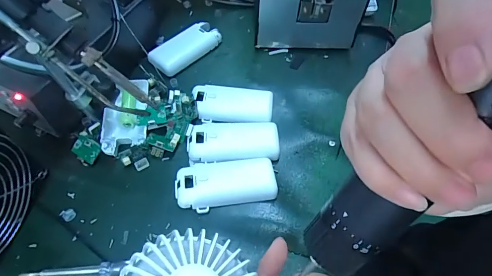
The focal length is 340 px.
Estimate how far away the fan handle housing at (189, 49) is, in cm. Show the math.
Edge pixels: (155, 67), (215, 28)
Actual span ≈ 9.0 cm
Apparent span = √((215 - 155)² + (67 - 28)²) = 72 px
Depth = focal length · actual span / apparent span = 340 · 9.0 / 72 = 42.5 cm
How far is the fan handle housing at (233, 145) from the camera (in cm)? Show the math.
Edge pixels: (186, 144), (279, 139)
Actual span ≈ 9.6 cm
Apparent span = √((279 - 186)² + (144 - 139)²) = 93 px
Depth = focal length · actual span / apparent span = 340 · 9.6 / 93 = 35.1 cm
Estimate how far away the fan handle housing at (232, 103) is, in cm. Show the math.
Edge pixels: (194, 99), (272, 107)
Actual span ≈ 8.8 cm
Apparent span = √((272 - 194)² + (107 - 99)²) = 78 px
Depth = focal length · actual span / apparent span = 340 · 8.8 / 78 = 38.4 cm
